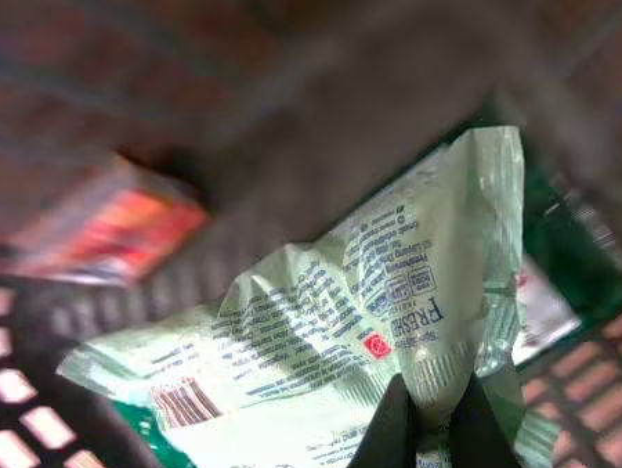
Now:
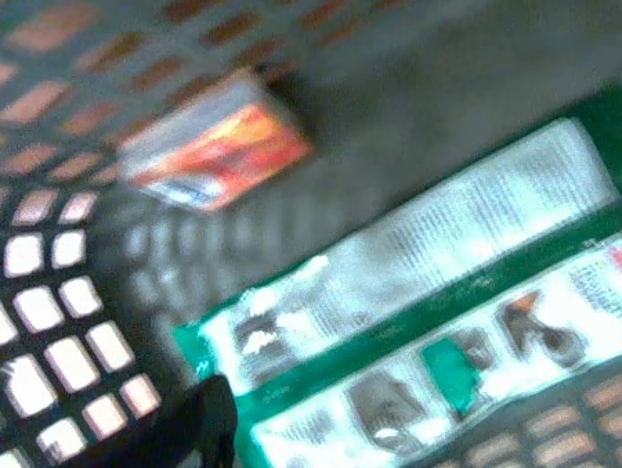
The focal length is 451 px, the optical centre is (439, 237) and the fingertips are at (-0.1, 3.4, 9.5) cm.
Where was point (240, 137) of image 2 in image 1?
[127, 219]
